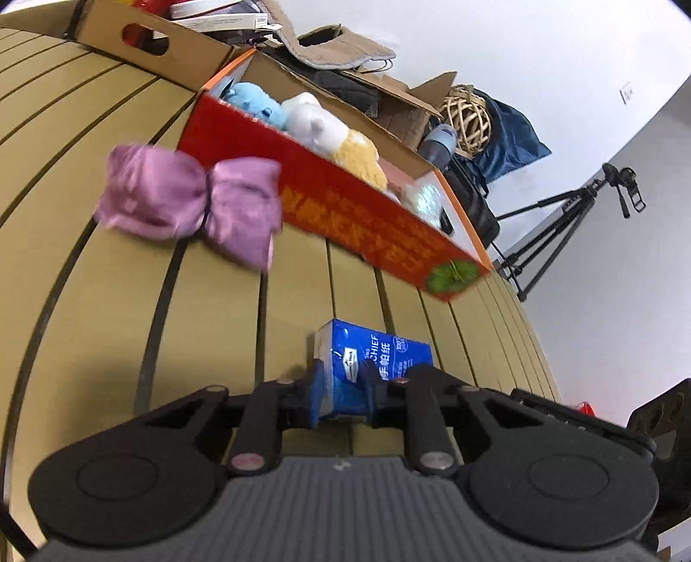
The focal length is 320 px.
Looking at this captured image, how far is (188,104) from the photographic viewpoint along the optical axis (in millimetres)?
283

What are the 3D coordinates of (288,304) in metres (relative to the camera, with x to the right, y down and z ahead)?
(-0.037, 0.011, 0.212)

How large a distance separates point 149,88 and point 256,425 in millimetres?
362

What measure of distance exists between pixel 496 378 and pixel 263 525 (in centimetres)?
36.9

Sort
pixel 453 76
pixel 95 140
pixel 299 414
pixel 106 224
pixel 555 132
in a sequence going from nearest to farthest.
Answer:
pixel 299 414 < pixel 106 224 < pixel 95 140 < pixel 453 76 < pixel 555 132

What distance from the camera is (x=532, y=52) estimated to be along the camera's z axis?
0.715 meters

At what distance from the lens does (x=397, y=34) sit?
70.8 cm

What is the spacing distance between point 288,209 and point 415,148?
1.523ft

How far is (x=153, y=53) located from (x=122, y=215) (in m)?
0.277

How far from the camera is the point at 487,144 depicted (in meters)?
0.810

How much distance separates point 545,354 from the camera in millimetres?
1978

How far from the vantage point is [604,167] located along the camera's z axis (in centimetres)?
76.2

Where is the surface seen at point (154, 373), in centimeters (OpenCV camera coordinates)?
(-8.8, 4.0, 12.9)

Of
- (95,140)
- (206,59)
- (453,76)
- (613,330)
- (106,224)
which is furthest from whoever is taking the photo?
(613,330)

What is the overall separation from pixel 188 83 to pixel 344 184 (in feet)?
0.830

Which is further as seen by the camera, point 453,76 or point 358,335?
point 453,76

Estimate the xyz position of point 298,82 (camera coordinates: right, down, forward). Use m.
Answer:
(-0.058, -0.267, 0.353)

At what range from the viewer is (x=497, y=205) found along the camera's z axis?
1.200 m

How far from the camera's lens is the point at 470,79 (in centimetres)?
81.5

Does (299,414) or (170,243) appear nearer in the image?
(299,414)

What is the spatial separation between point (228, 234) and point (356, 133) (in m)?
0.231

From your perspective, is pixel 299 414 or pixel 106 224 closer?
pixel 299 414

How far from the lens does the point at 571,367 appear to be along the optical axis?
1776 mm
